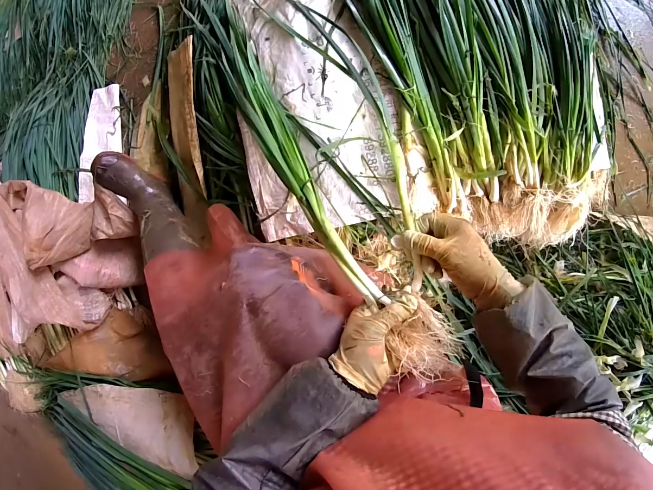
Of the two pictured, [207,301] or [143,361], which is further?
[143,361]

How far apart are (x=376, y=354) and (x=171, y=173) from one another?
687 mm

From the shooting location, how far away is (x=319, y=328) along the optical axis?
0.38m

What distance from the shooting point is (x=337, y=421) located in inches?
11.62

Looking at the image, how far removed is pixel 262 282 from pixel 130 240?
567mm

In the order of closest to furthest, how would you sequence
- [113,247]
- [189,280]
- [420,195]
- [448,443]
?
1. [448,443]
2. [189,280]
3. [420,195]
4. [113,247]

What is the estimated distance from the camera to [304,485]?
0.28 metres

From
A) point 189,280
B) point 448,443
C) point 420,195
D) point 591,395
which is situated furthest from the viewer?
point 420,195

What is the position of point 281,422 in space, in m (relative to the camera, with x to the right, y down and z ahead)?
(-0.051, 0.182, 0.310)

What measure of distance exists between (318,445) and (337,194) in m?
0.41

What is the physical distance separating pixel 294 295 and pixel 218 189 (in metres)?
0.36

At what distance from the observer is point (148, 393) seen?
657 millimetres

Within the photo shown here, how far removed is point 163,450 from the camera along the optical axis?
563mm

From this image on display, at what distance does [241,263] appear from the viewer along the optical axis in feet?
1.26

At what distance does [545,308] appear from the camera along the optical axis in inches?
11.88

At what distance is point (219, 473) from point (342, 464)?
0.14 metres

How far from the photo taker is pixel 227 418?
36.2 cm

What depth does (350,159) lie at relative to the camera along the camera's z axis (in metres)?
0.57

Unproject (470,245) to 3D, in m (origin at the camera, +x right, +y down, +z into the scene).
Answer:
(0.154, 0.000, 0.336)

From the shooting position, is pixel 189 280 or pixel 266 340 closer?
pixel 266 340

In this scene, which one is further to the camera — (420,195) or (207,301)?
(420,195)

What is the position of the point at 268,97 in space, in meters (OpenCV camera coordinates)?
(-0.105, -0.253, 0.531)

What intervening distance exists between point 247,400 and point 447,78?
602 mm
